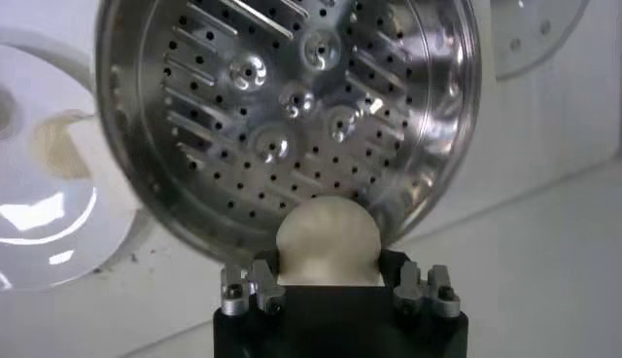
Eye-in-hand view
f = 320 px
What's the camera's distance to the perforated tray at (293, 107)? (Unit: cm) Answer: 29.1
For this image, determine the depth of the point at (87, 308). (Unit: cm) Answer: 47.4
Camera distance of the point at (88, 267)? (Unit: cm) Answer: 44.7
